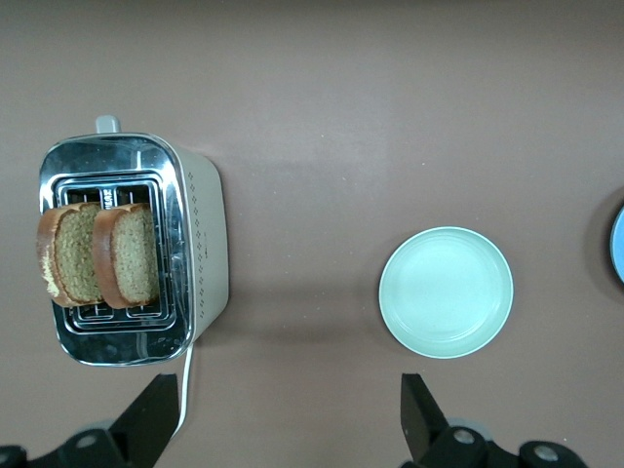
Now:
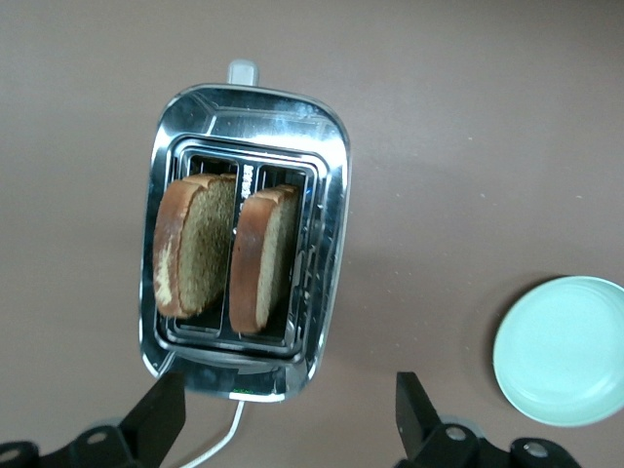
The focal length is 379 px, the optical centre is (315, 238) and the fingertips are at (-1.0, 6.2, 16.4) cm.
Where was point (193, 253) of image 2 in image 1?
[74, 258]
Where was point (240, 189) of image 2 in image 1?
[104, 207]
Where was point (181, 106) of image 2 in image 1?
[52, 157]
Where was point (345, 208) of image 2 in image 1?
[185, 206]
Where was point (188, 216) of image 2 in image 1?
[60, 231]
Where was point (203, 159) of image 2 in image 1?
[80, 192]
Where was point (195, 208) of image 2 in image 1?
[67, 225]
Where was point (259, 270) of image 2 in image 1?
[115, 259]
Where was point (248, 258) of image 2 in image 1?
[101, 251]
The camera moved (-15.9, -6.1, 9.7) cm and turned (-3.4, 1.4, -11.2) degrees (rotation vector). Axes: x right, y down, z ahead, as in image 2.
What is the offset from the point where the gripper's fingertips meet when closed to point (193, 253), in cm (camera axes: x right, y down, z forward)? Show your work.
Match in image 1: (74, 258)
Lens distortion: small
With the camera's turn undone = (74, 258) rotated by (3.4, -1.4, 11.2) degrees = (63, 187)
Disparity in x = 63 − 193 = -130 px
Pixels from centre = 63 − 315 = -252 px
Depth = (focal length × move right − pixels from centre × move ahead) / disparity = (379 × (-15.9) − (-252) × 9.7) / (-130) = (-6026.1 − (-2444.4)) / (-130) = -3581.7 / (-130) = 27.6 cm
Right of the camera = (x − centre x) × depth / focal length = (193 − 315) × 27.6 / 379 = -8.9 cm
Down from the camera = (y − centre y) × depth / focal length = (253 − 238) × 27.6 / 379 = 1.1 cm
From the fingertips = (right, down, depth) − fingertips = (-8.9, 1.1, 27.6) − (-1.0, 6.2, 16.4) = (-7.9, -5.1, 11.2) cm
Would the fingertips close on that exact spot? no
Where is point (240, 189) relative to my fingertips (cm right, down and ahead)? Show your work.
Match in image 1: (104, 207)
Lens distortion: small
With the camera's turn undone = (104, 207) rotated by (3.4, -1.4, 11.2) degrees = (102, 141)
Disparity in x = 102 − 240 = -138 px
Pixels from centre = 102 − 315 = -213 px
Depth = (focal length × move right − pixels from centre × move ahead) / disparity = (379 × (-15.9) − (-213) × 9.7) / (-138) = (-6026.1 − (-2066.1)) / (-138) = -3960 / (-138) = 28.7 cm
Right of the camera = (x − centre x) × depth / focal length = (240 − 315) × 28.7 / 379 = -5.7 cm
Down from the camera = (y − centre y) × depth / focal length = (189 − 238) × 28.7 / 379 = -3.7 cm
From the fingertips = (right, down, depth) − fingertips = (-5.7, -3.7, 28.7) − (-1.0, 6.2, 16.4) = (-4.7, -9.9, 12.3) cm
Would the fingertips close on that exact spot? no
